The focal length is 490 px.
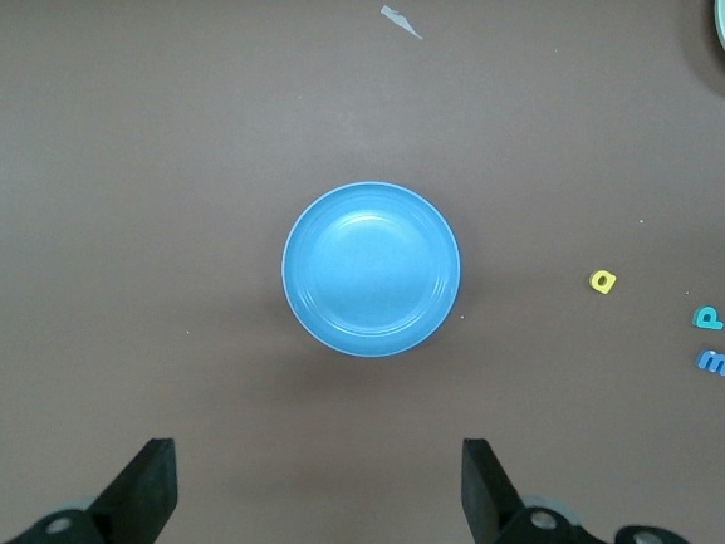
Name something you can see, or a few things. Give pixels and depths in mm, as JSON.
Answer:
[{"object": "blue plate", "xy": [371, 270], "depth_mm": 563}]

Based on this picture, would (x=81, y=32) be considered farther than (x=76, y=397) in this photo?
No

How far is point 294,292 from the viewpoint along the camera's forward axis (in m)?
0.55

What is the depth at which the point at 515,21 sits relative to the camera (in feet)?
1.74

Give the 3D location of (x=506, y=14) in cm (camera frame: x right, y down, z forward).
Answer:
(15.7, -28.1, 52.8)

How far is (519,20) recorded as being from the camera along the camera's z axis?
529mm

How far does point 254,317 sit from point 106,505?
1.535 feet

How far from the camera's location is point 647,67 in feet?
1.76

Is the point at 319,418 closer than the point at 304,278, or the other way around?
the point at 304,278

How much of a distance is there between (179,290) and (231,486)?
25.5 centimetres

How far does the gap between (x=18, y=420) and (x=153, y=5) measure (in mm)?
523

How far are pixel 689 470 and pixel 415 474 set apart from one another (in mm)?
336

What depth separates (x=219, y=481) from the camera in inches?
23.85

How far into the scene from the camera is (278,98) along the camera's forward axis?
539 mm

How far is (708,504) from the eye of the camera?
0.61m

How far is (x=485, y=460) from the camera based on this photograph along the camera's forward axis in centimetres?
13.3

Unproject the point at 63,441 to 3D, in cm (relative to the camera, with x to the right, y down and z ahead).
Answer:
(-37.4, 21.2, 59.8)
